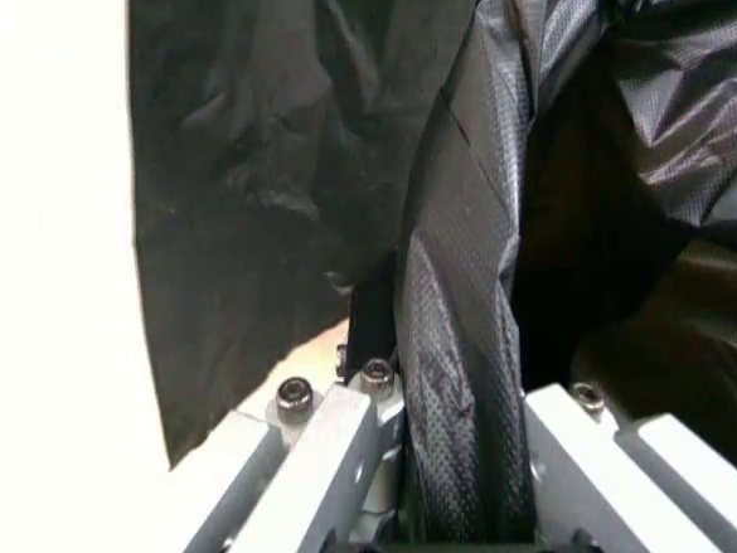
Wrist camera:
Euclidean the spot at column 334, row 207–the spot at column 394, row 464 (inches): 8.5
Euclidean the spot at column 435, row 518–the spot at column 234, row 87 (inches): 6.7
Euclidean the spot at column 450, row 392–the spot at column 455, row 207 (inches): 1.2
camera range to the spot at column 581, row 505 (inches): 2.6
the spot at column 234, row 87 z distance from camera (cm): 19.4
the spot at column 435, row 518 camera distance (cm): 8.2
